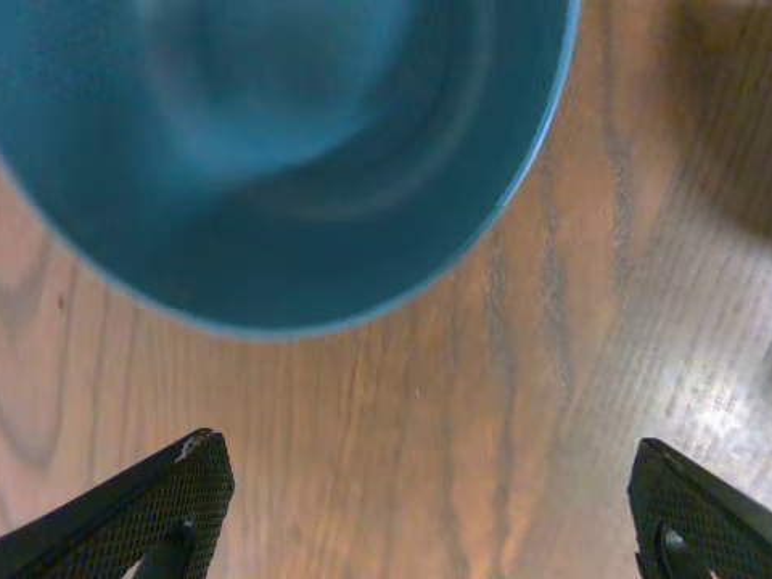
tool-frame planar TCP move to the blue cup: Left: 2.3 inches; up: 1.4 inches
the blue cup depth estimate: 7.7 inches
